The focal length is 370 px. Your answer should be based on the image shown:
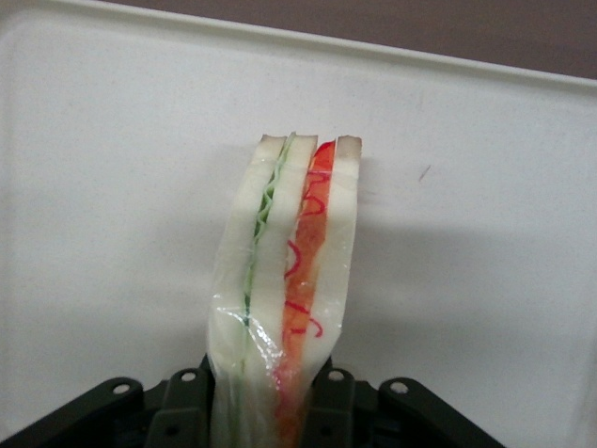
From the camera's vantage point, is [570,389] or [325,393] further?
[570,389]

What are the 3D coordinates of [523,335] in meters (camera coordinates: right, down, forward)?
(0.133, 0.066, 0.212)

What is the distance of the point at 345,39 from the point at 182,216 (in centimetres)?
12.7

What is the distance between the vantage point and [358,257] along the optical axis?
8.05 inches

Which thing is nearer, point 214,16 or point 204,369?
point 204,369

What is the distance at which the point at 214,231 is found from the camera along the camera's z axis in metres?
0.202

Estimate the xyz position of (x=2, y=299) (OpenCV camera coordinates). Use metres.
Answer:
(-0.167, 0.043, 0.205)

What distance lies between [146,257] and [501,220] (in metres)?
0.200

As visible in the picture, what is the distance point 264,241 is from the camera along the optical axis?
0.125m

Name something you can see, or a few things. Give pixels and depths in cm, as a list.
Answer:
- tray (111, 187): 19.8 cm
- sandwich (284, 280): 12.0 cm

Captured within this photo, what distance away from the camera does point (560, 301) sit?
0.209m

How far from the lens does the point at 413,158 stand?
0.647 ft

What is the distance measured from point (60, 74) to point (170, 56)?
0.058 metres

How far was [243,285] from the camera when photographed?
0.394 ft

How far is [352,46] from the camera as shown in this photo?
189mm

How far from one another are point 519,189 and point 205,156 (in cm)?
17.3

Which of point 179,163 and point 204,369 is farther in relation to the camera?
point 179,163

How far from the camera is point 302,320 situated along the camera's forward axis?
0.115 m
